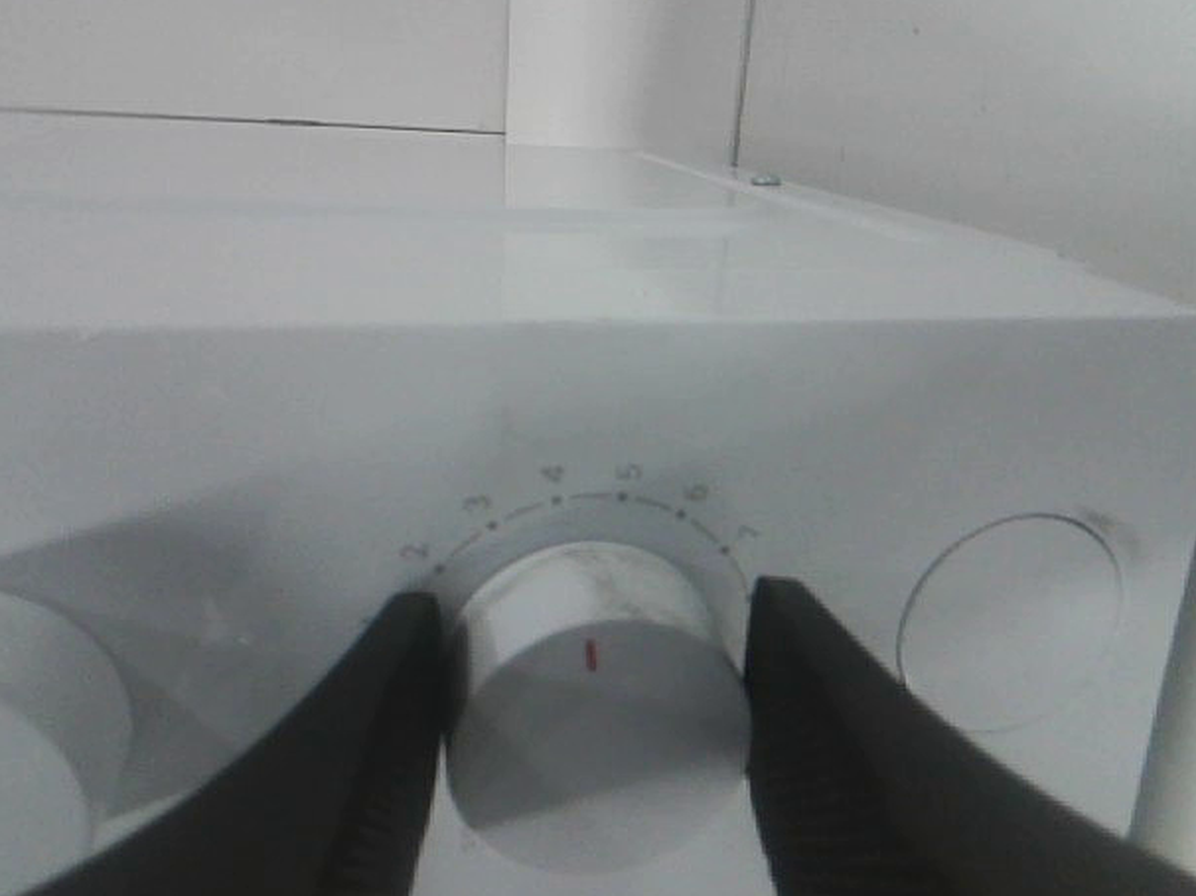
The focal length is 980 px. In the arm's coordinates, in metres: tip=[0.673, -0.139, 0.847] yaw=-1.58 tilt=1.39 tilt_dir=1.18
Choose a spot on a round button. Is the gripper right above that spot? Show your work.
Round button: at (1007, 624)
Spot straight below the gripper: (583, 666)
Gap right in the image ≈ 0.001 m
Gap up in the image ≈ 0.003 m
Image right, in the arm's axes = (cos(yaw), sin(yaw)) = (cos(-1.58), sin(-1.58)) = (-0.009, -1.000)
Image up, in the arm's axes = (-sin(yaw), cos(yaw)) = (1.000, -0.009)
Move = gap right × image right + gap up × image up = 0.001 × (-0.009, -1.000) + 0.003 × (1.000, -0.009) = (0.003, -0.001) m
Target = tip + move = (0.673, -0.139) + (0.003, -0.001) = (0.676, -0.140) m
Length of the move = √(0.003² + (-0.001)²) = 0.003 m
Lined up (within 0.02 m)? 0.003 < 0.02, so yes
